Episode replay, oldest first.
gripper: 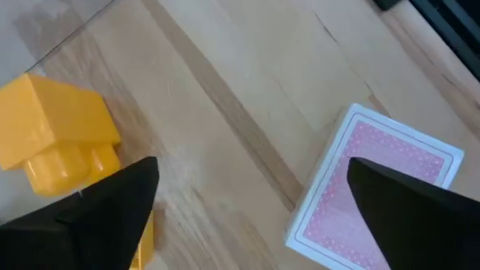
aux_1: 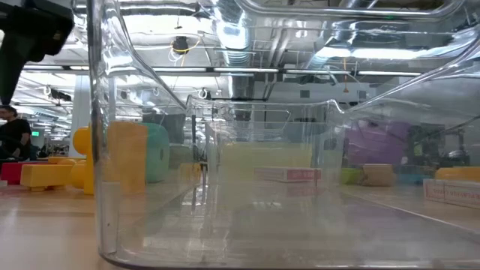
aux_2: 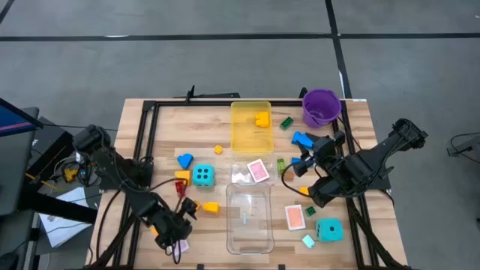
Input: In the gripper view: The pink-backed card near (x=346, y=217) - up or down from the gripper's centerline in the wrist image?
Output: Down, in the image.
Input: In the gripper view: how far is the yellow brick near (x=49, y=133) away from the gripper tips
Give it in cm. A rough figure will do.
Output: approx 10 cm
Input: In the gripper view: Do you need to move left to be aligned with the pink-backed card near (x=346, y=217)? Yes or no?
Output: no
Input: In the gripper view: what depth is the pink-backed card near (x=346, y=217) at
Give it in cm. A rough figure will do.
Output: About 15 cm.
